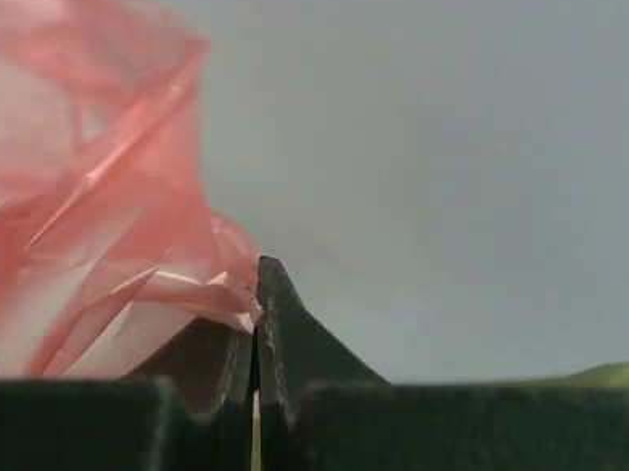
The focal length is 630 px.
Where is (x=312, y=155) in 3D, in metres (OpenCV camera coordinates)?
(-0.002, -0.058, 0.456)

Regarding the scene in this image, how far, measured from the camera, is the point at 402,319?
60.5 centimetres

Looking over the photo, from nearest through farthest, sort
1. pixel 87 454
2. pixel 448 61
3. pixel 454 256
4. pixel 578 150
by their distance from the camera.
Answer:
1. pixel 87 454
2. pixel 448 61
3. pixel 578 150
4. pixel 454 256

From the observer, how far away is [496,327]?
0.582 m

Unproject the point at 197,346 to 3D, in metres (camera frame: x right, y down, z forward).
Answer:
(-0.017, 0.016, 0.091)

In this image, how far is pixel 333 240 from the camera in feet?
1.742

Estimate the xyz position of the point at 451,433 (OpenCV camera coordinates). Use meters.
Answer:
(0.007, 0.010, 0.034)

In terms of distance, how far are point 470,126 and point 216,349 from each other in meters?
0.349

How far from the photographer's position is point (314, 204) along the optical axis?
1.642 ft

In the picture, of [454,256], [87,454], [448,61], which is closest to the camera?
[87,454]

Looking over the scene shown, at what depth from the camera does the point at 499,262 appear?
0.512m

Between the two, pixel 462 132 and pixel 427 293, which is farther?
pixel 427 293

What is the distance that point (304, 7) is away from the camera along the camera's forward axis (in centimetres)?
35.9

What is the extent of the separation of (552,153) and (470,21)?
0.371 ft

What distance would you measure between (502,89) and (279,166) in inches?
6.67

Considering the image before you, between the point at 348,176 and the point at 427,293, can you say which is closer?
the point at 348,176

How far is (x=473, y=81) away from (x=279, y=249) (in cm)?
24.1

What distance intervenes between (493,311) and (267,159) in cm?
24.2

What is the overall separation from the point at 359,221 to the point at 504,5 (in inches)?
8.37

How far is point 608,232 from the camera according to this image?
1.512 feet

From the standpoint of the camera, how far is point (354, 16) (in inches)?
14.12

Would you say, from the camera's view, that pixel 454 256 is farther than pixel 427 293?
No

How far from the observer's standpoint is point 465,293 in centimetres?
55.3
